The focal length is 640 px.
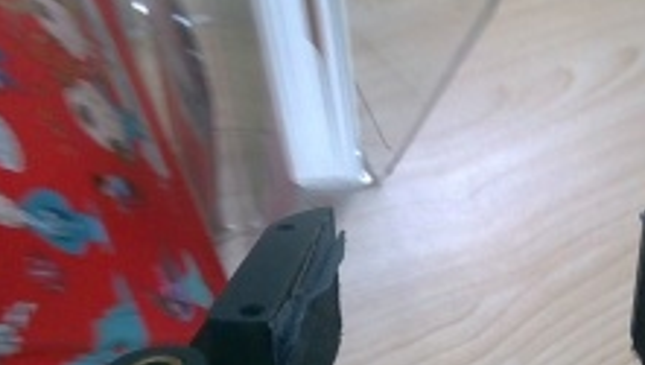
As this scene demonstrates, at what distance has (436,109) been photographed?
31.3 centimetres

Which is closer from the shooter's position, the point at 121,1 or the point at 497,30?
the point at 121,1

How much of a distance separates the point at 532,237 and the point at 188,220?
6.17 inches

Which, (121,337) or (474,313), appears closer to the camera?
(121,337)

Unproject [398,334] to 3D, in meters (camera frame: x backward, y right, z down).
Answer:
(-0.268, 0.033, 0.065)

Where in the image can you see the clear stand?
(421, 30)

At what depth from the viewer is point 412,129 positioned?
0.818 ft

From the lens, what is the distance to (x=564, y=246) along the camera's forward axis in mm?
294

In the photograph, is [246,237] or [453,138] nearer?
[246,237]

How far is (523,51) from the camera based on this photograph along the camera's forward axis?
33.5 centimetres

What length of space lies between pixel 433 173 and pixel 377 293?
65 millimetres

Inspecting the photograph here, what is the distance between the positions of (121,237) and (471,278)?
153 millimetres

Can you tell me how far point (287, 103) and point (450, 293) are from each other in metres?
0.158

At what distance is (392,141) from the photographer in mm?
271

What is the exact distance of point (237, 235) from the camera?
0.275 m

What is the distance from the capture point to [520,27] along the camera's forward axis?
1.119ft

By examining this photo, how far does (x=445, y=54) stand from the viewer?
21.0cm

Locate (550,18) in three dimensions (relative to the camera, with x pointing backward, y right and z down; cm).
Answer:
(-34.7, 12.7, -9.1)
